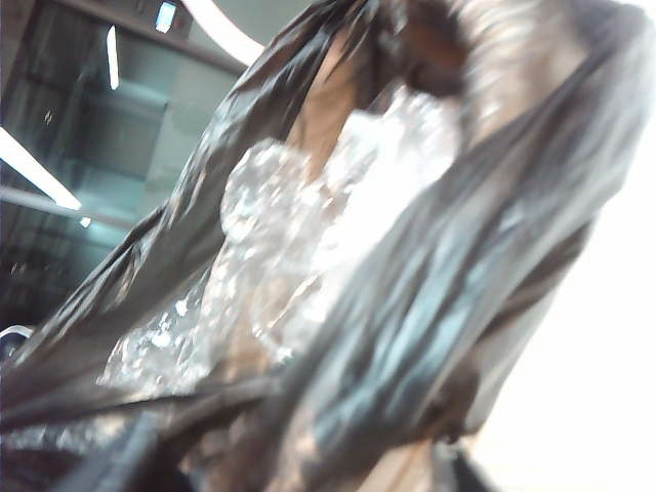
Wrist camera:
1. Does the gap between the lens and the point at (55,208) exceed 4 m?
no
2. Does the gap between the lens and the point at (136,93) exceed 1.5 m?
yes
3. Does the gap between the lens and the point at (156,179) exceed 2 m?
yes
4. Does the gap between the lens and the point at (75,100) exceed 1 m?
yes
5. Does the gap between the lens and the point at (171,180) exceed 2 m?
yes
